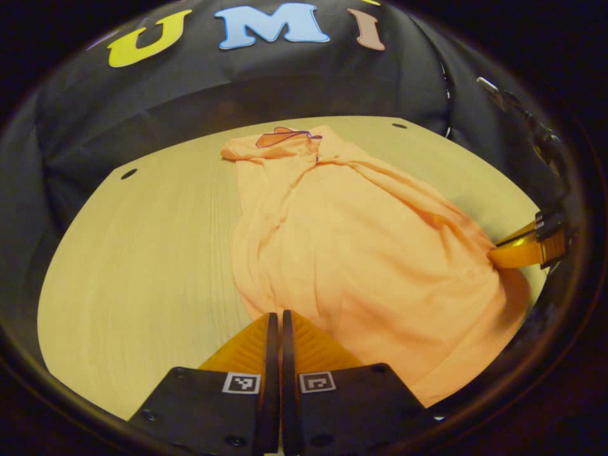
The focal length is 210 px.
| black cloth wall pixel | (254, 88) |
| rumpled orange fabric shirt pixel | (355, 247) |
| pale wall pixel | No pale wall visible. |
